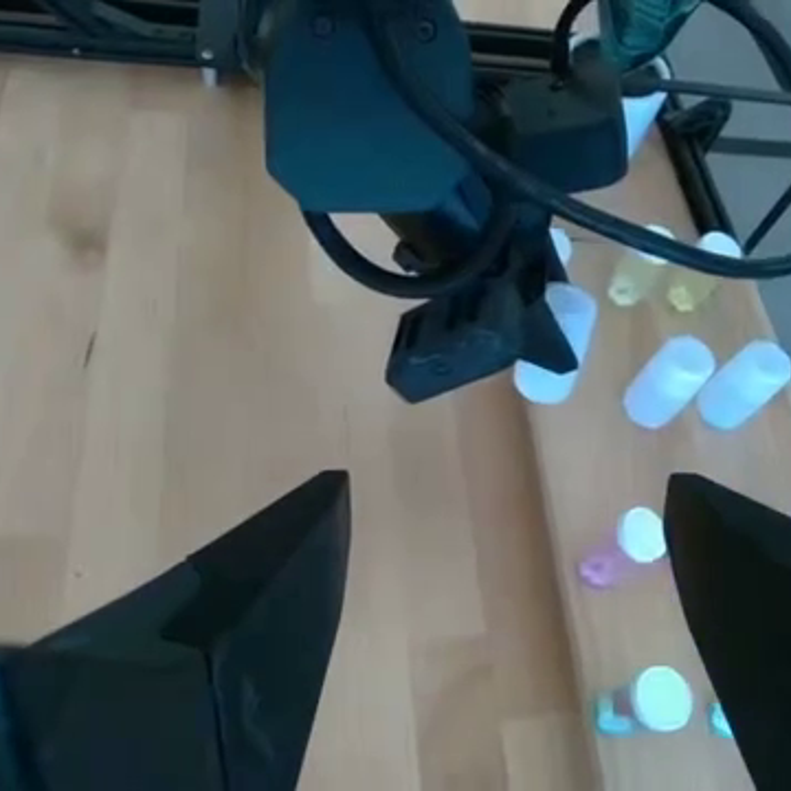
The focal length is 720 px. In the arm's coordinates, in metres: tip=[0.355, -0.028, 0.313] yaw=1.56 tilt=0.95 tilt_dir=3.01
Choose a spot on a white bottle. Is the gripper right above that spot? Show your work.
White bottle: pixel (677, 370)
Spot straight below the gripper: (360, 756)
Gap right in the image ≈ 0.162 m
Gap up in the image ≈ 0.192 m
Image right, in the arm's axes = (cos(yaw), sin(yaw)) = (cos(1.56), sin(1.56)) = (0.011, 1.000)
Image up, in the arm's axes = (-sin(yaw), cos(yaw)) = (-1.000, 0.011)
Move = gap right × image right + gap up × image up = 0.162 × (0.011, 1.000) + 0.192 × (-1.000, 0.011) = (-0.190, 0.164) m
Target = tip + move = (0.355, -0.028) + (-0.190, 0.164) = (0.165, 0.136) m
Length of the move = √((-0.190)² + 0.164²) = 0.251 m
Lined up (within 0.02 m)? 0.251 ≥ 0.02, so no
